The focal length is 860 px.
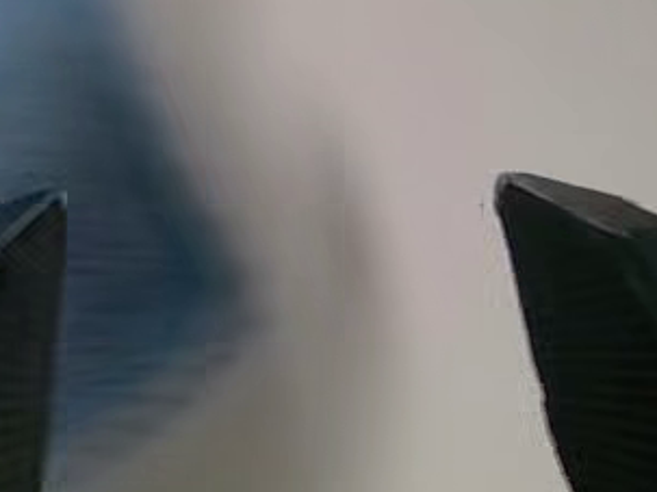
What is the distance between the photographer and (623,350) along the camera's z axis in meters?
0.08

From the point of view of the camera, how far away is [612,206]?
0.09 metres

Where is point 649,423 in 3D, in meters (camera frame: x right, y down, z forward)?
(0.025, 0.014, 0.074)

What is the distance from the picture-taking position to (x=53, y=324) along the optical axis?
0.10 m

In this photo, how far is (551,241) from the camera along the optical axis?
9.2cm

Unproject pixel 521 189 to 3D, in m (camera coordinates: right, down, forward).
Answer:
(0.022, -0.007, 0.102)

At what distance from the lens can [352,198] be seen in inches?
7.03

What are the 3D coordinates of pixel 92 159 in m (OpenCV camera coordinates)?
(-0.037, -0.014, 0.132)

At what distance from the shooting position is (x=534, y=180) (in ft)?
0.34

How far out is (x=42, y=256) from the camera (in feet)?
0.29

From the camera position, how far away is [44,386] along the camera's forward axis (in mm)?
86

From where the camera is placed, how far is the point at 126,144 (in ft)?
0.45
